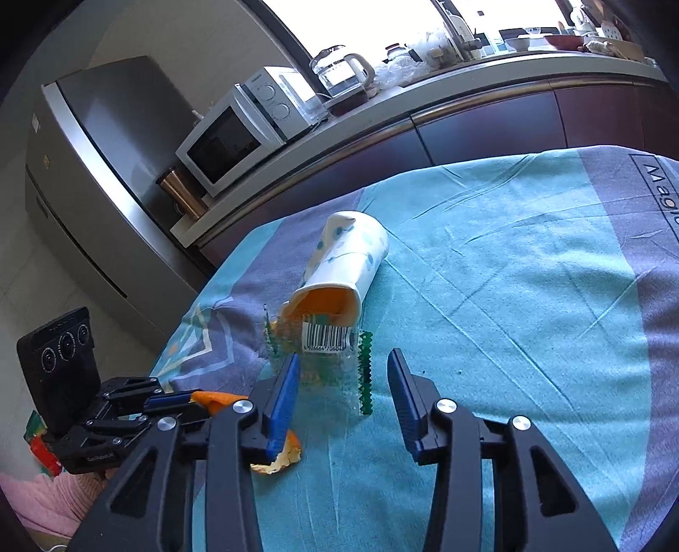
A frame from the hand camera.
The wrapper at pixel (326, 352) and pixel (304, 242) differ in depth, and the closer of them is the wrapper at pixel (326, 352).
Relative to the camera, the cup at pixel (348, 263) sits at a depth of 14.8 cm.
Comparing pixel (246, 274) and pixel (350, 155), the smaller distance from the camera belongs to pixel (246, 274).
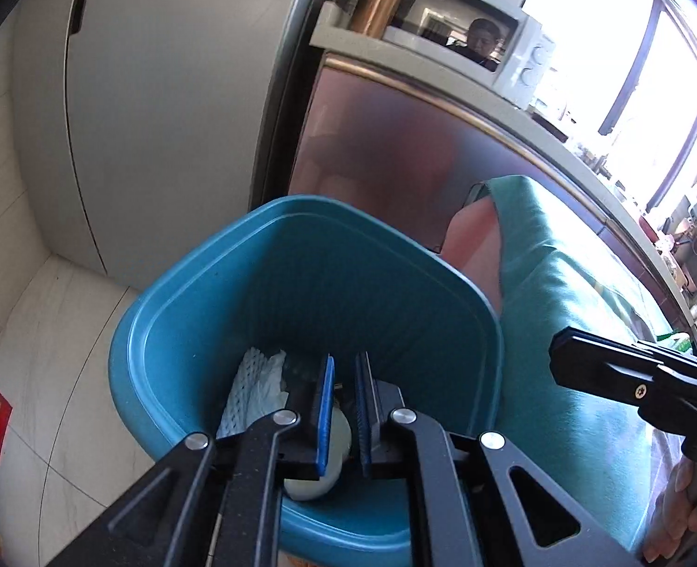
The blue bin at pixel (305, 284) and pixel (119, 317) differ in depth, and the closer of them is the blue bin at pixel (305, 284).
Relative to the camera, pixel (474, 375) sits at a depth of 17.6 cm.
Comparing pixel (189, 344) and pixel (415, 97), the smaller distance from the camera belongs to pixel (189, 344).
